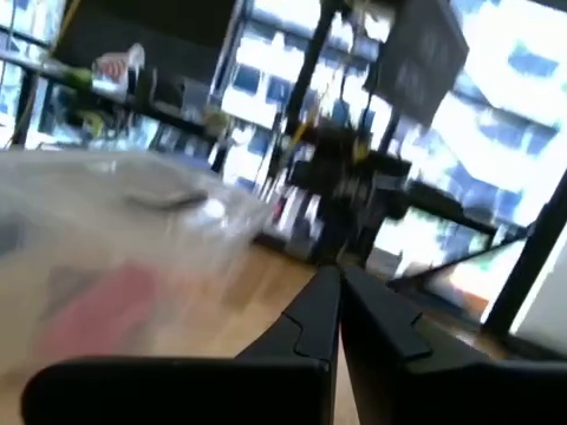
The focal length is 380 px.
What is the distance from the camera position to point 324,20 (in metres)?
1.024

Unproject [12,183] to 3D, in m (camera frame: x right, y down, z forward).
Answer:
(-0.187, -0.020, 0.267)

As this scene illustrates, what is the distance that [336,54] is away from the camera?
3.377 feet

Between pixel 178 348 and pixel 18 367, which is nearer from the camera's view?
pixel 18 367

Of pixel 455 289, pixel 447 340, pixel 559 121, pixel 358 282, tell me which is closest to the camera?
pixel 447 340

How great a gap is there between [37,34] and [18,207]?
3.147 metres

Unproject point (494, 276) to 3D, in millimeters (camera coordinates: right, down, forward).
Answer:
(467, 143, 828)

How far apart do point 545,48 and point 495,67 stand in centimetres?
12.6

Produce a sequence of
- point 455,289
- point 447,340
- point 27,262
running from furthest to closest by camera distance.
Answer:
1. point 455,289
2. point 27,262
3. point 447,340

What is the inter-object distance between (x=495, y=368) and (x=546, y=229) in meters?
0.886

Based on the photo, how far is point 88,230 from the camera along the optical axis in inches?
10.09

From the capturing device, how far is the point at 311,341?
0.203 feet

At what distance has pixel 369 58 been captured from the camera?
1019mm

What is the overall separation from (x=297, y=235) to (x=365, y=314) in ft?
2.510

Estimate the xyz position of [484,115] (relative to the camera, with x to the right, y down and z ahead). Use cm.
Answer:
(60.4, -29.2, 112.5)

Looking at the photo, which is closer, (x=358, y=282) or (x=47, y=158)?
(x=358, y=282)

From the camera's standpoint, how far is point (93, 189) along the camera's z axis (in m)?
0.295

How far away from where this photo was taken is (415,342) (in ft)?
0.199

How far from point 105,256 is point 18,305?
0.102 meters

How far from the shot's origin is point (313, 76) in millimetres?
1045

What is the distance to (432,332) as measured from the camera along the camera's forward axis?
2.51 inches

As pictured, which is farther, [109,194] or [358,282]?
[109,194]

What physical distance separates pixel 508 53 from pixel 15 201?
4.121 ft
